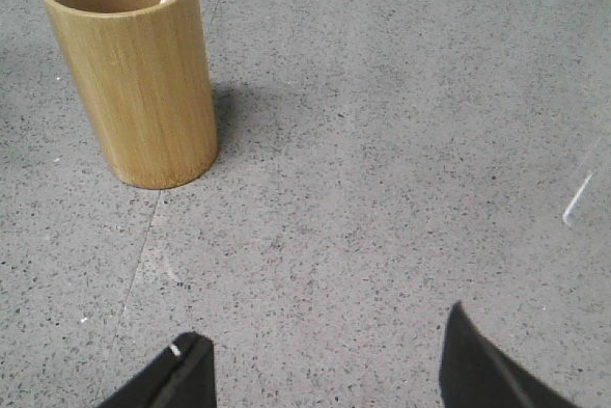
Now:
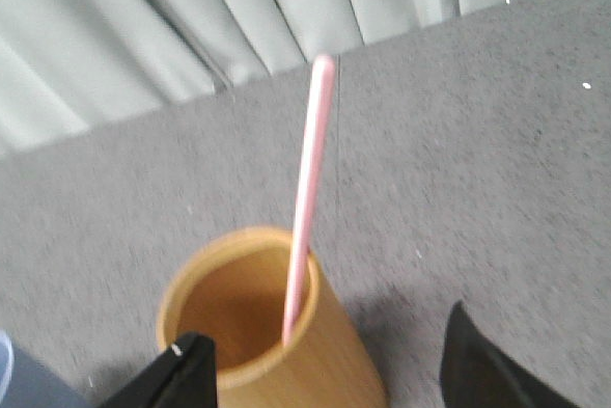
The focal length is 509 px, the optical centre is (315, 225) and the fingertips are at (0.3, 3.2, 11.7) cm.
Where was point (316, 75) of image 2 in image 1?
out of view
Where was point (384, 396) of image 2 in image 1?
[216, 140]
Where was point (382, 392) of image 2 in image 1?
[215, 135]
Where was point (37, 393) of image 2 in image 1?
out of view
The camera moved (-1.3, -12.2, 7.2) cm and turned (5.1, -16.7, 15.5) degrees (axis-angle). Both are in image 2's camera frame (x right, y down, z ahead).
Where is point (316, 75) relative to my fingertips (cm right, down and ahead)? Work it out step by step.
Same point in image 1: out of view, so can't triangulate
Depth by eye ≈ 18.3 cm
Right of the camera = (x - centre x) * depth / focal length = (316 - 315) * 18.3 / 509 = 0.0 cm
Down from the camera = (y - centre y) * depth / focal length = (75 - 225) * 18.3 / 509 = -5.4 cm
Offset = (right, down, depth) - fingertips = (0.0, -5.4, 18.3) - (0.3, 3.2, 11.7) = (-0.3, -8.6, 6.6) cm
Between the fingers? no
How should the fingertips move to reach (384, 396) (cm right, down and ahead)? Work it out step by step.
Same point in image 1: (216, 140)
Lens distortion: small
Corrected for the turn = (216, 140) rotated by (-5.1, 16.7, -15.5) degrees = (352, 196)
Shift in y = 196 - 396 = -200 px
Pixels from centre = 196 - 225 = -29 px
Depth = (focal length * move down - pixels from centre * move ahead) / shift = (509 * (-12.2) - (-29) * 7.2) / (-200) = (-6209.8 - (-208.8)) / (-200) = -6001 / (-200) = 30.0 cm
Right of the camera = (x - centre x) * depth / focal length = (384 - 315) * 30.0 / 509 = 4.1 cm
Down from the camera = (y - centre y) * depth / focal length = (396 - 225) * 30.0 / 509 = 10.1 cm
Offset = (right, down, depth) - fingertips = (4.1, 10.1, 30.0) - (0.3, 3.2, 11.7) = (3.8, 6.9, 18.3) cm
Between the fingers? no
